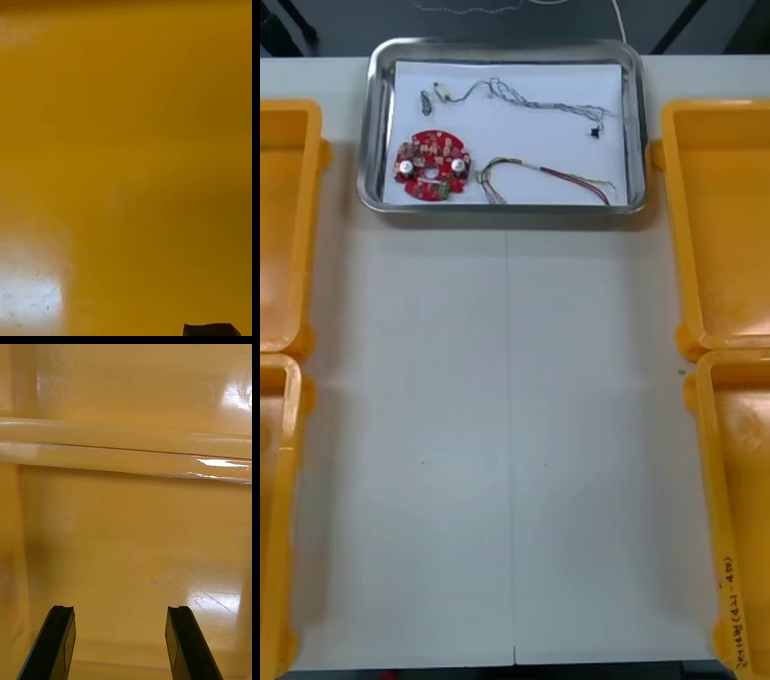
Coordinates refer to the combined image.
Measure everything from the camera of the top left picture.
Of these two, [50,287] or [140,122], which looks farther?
[50,287]

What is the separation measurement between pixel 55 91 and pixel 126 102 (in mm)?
36

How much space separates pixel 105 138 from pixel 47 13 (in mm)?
70

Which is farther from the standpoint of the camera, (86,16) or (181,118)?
(181,118)

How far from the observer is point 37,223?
269 millimetres

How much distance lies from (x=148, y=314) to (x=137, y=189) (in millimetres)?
81

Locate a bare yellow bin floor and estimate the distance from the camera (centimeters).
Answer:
[103,200], 26.6 centimeters

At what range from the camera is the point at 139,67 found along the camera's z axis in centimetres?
23.8

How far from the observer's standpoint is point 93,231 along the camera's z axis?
0.273 metres

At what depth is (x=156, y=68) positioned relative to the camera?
23.9cm

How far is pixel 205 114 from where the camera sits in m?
0.251

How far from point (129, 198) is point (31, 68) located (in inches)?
3.43

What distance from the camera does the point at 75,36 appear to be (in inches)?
9.05

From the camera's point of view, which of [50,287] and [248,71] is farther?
[50,287]

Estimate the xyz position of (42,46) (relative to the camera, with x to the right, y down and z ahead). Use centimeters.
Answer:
(-4.0, -5.9, 23.0)

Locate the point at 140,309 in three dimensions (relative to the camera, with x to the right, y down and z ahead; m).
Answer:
(0.008, 0.081, 0.296)

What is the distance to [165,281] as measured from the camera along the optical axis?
0.289m

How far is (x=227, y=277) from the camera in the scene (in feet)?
0.953
